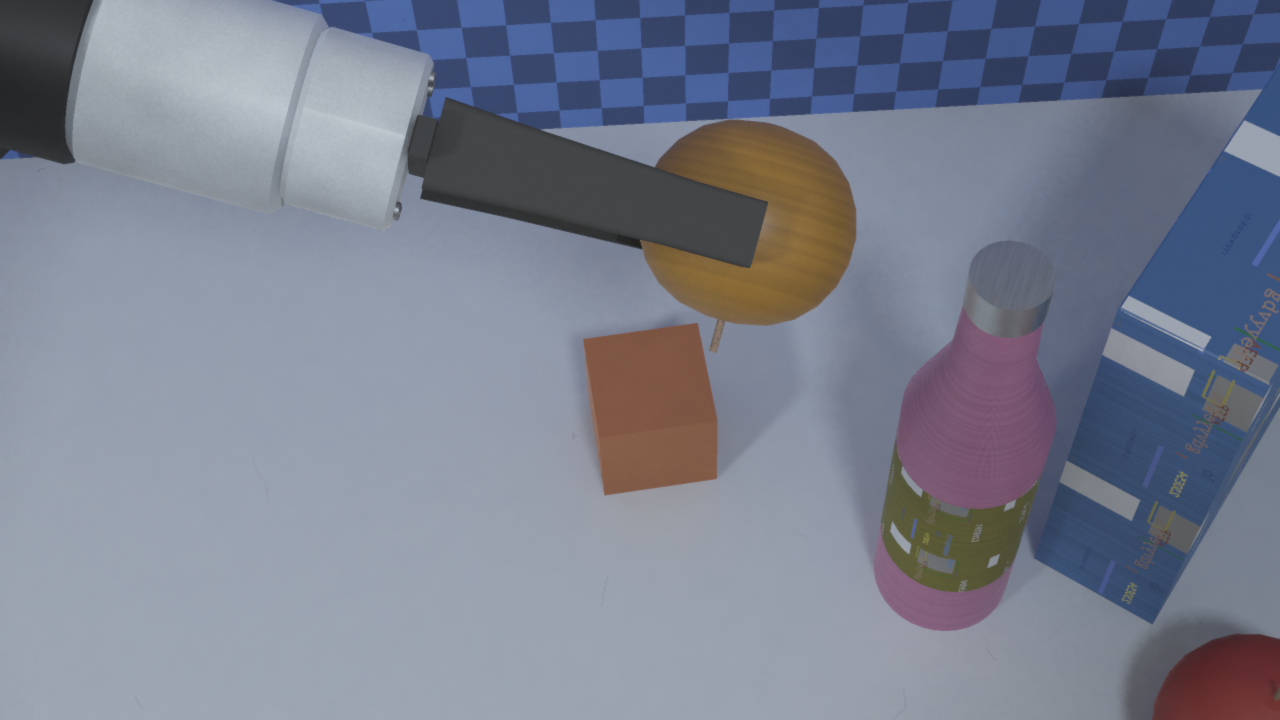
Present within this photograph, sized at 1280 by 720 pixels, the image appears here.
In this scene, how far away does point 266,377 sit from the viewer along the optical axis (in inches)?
35.62

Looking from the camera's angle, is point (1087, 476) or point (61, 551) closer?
point (1087, 476)

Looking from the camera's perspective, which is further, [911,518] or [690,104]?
[690,104]

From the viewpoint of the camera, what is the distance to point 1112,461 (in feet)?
2.44

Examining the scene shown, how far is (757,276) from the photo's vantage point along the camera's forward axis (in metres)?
0.54

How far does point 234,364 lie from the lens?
2.984 feet

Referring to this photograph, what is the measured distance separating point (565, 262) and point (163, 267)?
0.673ft

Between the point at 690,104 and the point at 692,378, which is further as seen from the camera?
the point at 690,104

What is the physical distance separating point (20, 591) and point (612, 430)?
282 millimetres

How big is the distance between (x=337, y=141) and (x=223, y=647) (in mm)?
382

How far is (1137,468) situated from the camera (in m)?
0.74

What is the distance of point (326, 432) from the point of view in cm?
88.7

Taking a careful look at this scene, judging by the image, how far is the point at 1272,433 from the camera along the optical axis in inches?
34.34

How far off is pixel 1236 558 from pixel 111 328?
1.807 ft

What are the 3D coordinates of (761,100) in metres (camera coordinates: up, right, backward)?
(0.137, 0.064, -0.974)

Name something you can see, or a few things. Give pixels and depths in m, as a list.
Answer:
- bottle (970, 449): 0.698 m

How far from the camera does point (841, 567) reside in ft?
2.76

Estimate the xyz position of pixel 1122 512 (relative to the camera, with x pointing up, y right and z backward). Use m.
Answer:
(-0.063, 0.200, -0.768)
